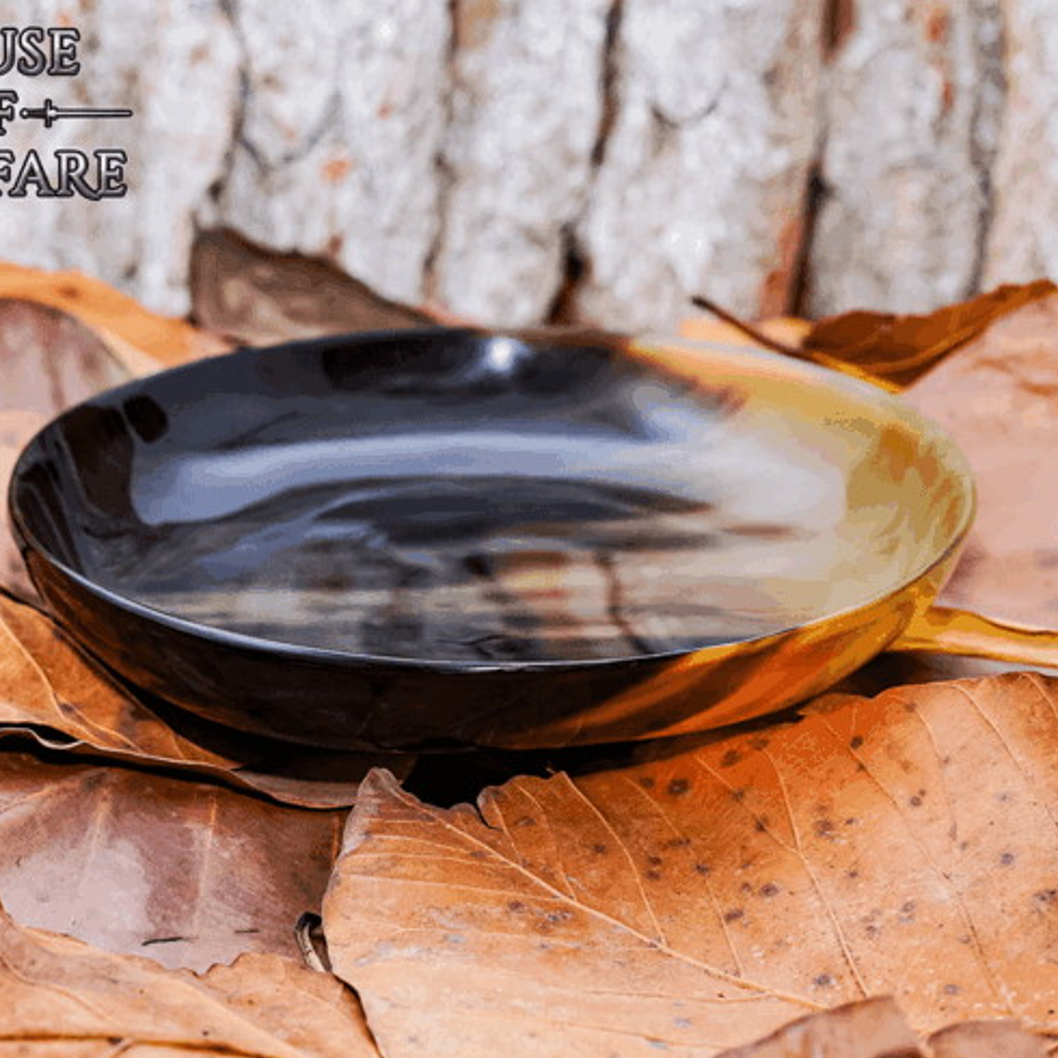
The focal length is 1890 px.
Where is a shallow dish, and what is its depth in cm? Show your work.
Pixel: (489, 536)
Opposite edges: (22, 543), (968, 523)
Size in the image = √((968 − 22)² + (543 − 523)²) = 946 px
Actual size ≈ 13.8 cm
Depth = focal length × actual size / size in the image = 1890 × 13.8 / 946 = 27.6 cm
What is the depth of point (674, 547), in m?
0.277
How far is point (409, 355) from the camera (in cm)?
31.9
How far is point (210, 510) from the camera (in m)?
0.292
